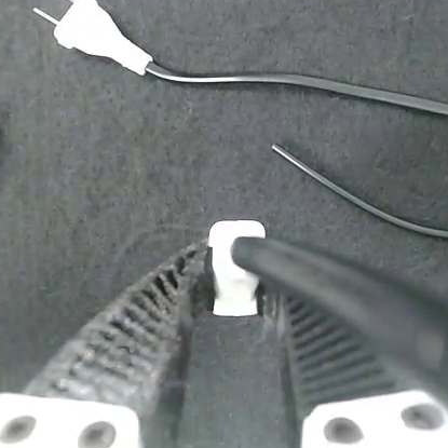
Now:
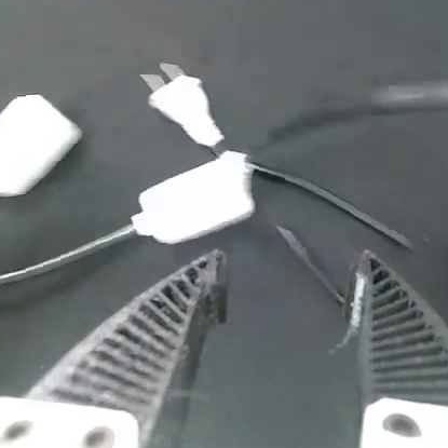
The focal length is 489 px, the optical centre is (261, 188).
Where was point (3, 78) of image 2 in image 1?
out of view
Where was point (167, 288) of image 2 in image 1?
on the gripper
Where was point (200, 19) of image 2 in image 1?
out of view
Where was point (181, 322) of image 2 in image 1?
on the gripper
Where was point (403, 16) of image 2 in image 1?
out of view
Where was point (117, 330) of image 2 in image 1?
on the gripper
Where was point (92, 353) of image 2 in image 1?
on the gripper
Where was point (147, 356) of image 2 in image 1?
on the gripper
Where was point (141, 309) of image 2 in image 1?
on the gripper
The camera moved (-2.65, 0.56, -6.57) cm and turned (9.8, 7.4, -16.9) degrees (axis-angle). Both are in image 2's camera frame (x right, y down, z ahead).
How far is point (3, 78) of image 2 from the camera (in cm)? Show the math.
In image 1: out of view, so can't triangulate
Depth ≈ 28.0 cm
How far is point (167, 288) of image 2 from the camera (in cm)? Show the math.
In image 1: it moves with the camera, so can't triangulate
Depth ≈ 11.1 cm
